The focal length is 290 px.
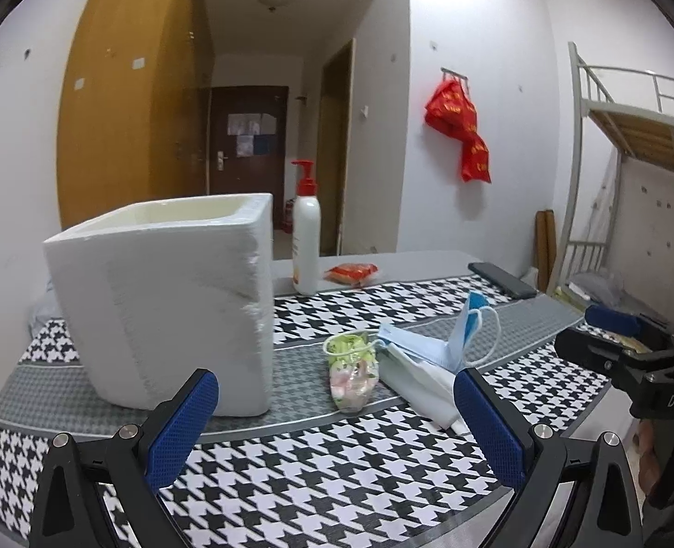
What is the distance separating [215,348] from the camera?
0.179 metres

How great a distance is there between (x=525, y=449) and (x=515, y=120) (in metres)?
2.165

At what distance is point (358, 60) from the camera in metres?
1.683

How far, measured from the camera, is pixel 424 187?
1.452 metres

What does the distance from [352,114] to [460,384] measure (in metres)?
2.184

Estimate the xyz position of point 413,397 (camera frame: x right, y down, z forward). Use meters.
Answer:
(0.070, 0.110, 0.233)

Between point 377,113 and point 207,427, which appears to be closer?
point 207,427

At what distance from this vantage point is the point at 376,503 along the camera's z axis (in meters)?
0.144

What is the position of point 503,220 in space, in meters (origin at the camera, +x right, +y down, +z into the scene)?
(1.172, -0.386, 1.738)

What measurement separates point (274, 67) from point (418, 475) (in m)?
4.225

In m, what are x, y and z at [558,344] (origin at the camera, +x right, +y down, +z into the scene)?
(0.126, 0.038, 0.122)

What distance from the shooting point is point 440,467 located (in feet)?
0.555

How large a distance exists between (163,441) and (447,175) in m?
1.681

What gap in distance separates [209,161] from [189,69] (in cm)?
179.7

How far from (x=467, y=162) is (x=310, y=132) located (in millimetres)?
2048

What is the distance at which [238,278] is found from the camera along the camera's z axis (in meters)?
0.164

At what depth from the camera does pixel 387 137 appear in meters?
1.495

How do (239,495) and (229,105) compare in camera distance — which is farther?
(229,105)

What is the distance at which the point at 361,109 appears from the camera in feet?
5.746

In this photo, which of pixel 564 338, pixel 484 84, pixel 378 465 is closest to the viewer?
pixel 564 338

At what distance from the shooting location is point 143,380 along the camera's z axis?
178 mm

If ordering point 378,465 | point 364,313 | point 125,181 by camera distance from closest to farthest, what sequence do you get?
1. point 378,465
2. point 364,313
3. point 125,181

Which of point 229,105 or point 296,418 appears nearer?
point 296,418
